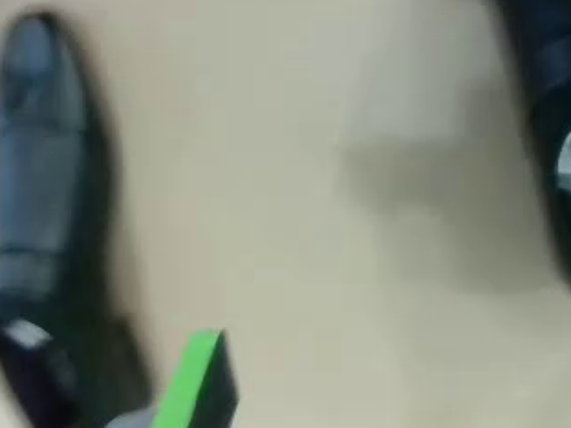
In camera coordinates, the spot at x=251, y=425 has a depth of 17.2 inches.
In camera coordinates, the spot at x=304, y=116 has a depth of 14.7 inches.
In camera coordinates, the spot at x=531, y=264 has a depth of 14.3 inches.
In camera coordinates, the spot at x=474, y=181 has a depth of 14.2 inches.
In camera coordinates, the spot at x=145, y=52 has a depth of 15.2 inches.
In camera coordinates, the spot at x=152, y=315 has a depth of 17.0 inches.
